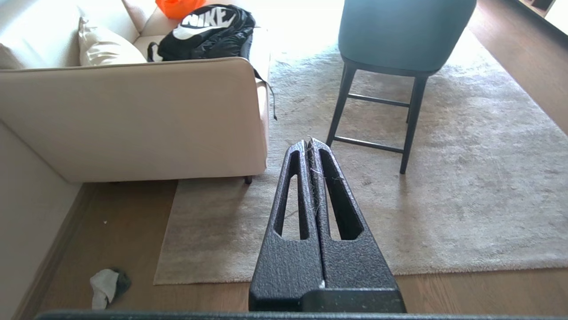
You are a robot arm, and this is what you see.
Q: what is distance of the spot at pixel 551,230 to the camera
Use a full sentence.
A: The spot at pixel 551,230 appears at a camera distance of 1.164 meters.
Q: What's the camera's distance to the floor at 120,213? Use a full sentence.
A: In camera coordinates, the floor at 120,213 has a depth of 1.270 meters.
